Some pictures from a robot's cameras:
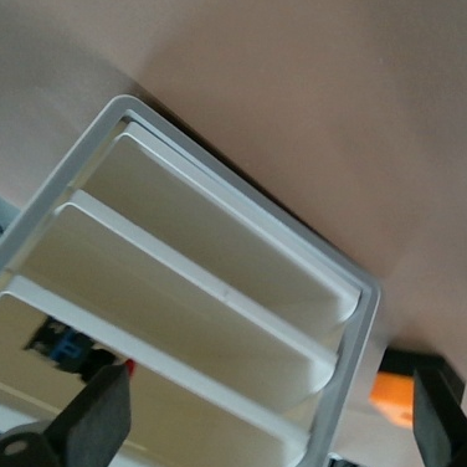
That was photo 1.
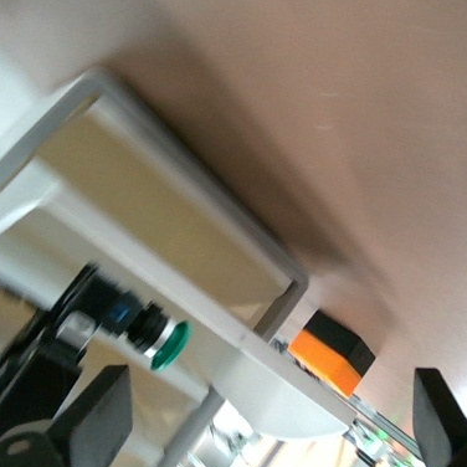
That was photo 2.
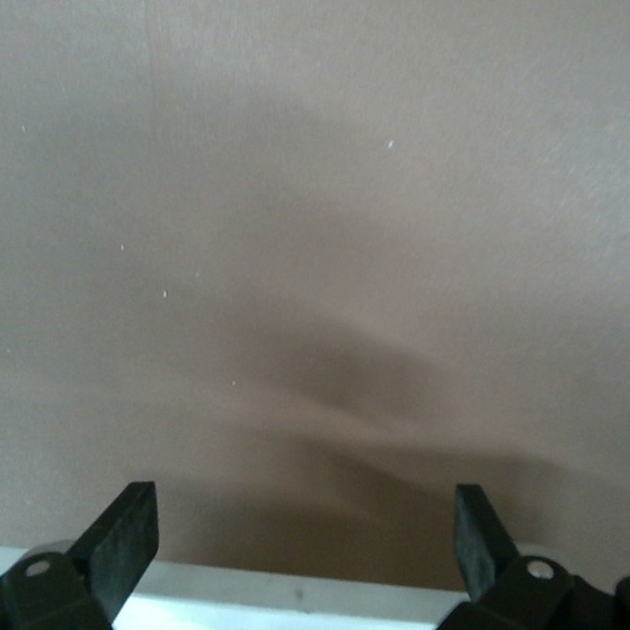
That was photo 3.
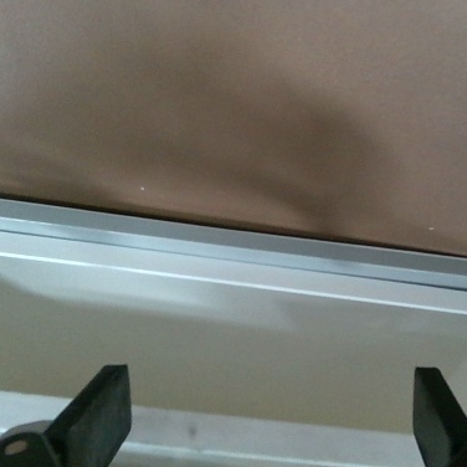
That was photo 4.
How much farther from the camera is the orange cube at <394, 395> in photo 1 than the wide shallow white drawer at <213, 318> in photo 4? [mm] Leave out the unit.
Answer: 313
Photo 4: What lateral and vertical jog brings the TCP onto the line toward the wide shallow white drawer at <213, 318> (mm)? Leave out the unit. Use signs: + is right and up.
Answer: -30, 10
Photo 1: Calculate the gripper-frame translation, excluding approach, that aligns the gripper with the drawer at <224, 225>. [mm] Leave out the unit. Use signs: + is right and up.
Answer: -57, 28
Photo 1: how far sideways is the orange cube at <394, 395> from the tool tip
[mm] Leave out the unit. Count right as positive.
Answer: 111
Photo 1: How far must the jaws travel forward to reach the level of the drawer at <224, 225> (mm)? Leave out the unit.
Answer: 251
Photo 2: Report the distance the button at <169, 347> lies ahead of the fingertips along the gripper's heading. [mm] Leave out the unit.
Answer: 164
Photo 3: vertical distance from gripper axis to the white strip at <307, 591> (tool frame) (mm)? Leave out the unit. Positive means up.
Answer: -20
